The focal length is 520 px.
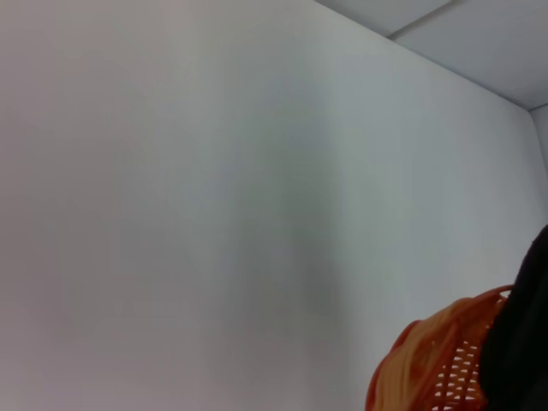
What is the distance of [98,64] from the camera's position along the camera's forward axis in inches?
10.78

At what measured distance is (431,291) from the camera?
1.481 feet

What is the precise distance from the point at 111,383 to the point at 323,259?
0.537 feet

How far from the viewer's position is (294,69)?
0.38 meters

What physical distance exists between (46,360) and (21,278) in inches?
1.49

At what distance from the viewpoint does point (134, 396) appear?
0.843 ft

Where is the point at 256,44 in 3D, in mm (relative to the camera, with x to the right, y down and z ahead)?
(-11, -113, 357)

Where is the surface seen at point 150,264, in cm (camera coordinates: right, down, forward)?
(-6.4, 2.7, 27.3)

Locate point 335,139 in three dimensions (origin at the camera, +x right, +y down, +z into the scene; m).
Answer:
(0.047, -0.055, 0.399)

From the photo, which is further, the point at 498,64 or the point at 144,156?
the point at 498,64

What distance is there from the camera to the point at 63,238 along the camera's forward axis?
0.25 meters

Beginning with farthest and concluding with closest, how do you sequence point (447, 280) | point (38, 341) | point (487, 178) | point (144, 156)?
point (487, 178)
point (447, 280)
point (144, 156)
point (38, 341)

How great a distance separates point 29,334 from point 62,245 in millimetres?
42

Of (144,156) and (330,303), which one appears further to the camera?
(330,303)

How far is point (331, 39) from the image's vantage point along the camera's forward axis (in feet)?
1.40

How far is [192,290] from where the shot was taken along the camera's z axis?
0.29 meters

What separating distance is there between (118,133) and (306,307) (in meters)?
0.16

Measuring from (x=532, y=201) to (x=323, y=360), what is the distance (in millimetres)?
438

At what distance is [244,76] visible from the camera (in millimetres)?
343

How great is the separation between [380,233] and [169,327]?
204 mm

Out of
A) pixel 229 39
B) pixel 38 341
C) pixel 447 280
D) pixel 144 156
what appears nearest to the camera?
pixel 38 341

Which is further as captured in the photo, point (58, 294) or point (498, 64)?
point (498, 64)

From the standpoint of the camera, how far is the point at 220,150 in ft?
1.04
